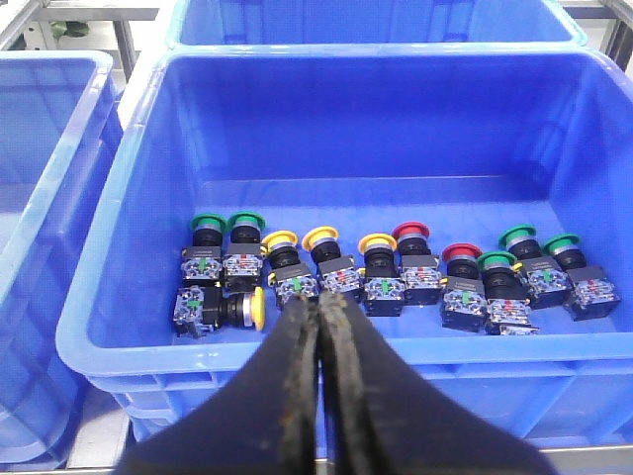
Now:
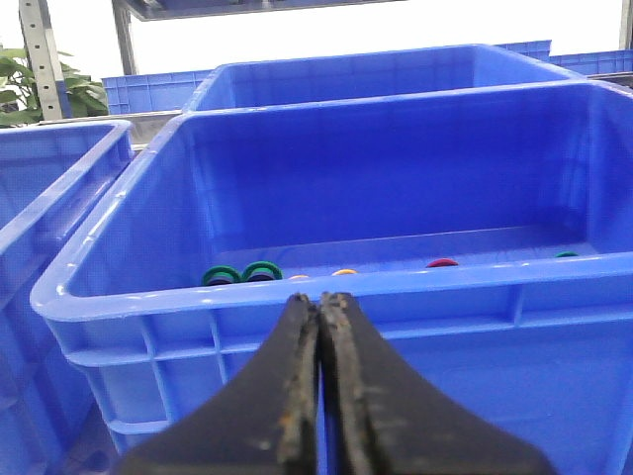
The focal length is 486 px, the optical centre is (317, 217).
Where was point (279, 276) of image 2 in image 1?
[263, 227]
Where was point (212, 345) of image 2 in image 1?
[211, 381]
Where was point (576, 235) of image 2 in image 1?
[540, 191]
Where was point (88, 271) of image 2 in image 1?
[100, 300]
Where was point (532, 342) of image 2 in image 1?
[467, 381]
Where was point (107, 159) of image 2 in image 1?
[93, 118]
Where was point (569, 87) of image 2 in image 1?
[567, 55]
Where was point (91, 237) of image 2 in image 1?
[99, 262]
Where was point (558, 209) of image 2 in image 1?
[530, 163]
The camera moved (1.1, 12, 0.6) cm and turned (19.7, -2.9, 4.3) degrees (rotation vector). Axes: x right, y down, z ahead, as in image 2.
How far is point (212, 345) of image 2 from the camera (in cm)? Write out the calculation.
Same point in image 1: (211, 381)
Lens distortion: small
Without the rotation = (211, 381) rotated by (-19.7, 2.9, -4.3) degrees = (239, 607)
Parallax in y = 607 − 345 = 262 px
Pixels from centre = 607 − 217 = 390 px
Depth = (focal length × move down − pixels from centre × move ahead) ÷ parallax = (486 × 12 − 390 × 0.6) ÷ 262 = (5832 − 234) ÷ 262 = 5598 ÷ 262 = 21.4 cm
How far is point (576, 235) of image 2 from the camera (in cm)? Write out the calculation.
Same point in image 1: (540, 191)
Lens distortion: small
Without the rotation = (540, 191) rotated by (-19.7, 2.9, -4.3) degrees = (583, 344)
Parallax in y = 344 − 235 = 109 px
Pixels from centre = 344 − 217 = 127 px
Depth = (focal length × move down − pixels from centre × move ahead) ÷ parallax = (486 × 12 − 127 × 0.6) ÷ 109 = (5832 − 76.2) ÷ 109 = 5755.8 ÷ 109 = 52.8 cm
